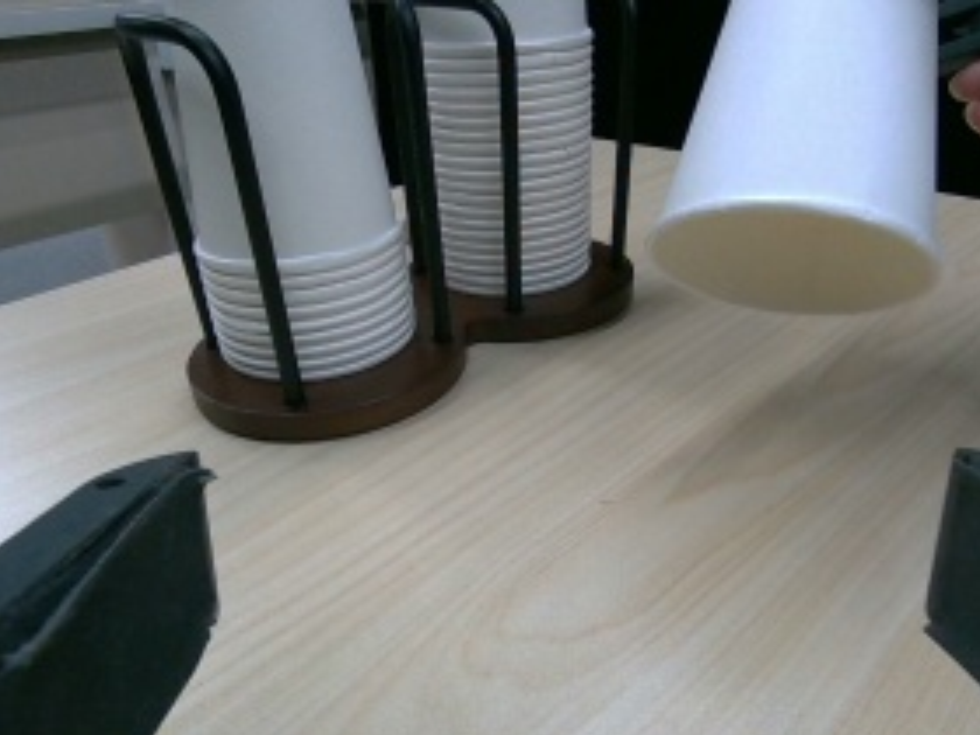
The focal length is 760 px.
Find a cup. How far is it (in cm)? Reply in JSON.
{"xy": [813, 148], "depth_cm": 18.1}
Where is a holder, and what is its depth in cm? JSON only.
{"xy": [348, 386], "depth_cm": 26.6}
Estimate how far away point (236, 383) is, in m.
0.273
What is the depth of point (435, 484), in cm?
23.7
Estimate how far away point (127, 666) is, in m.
0.072
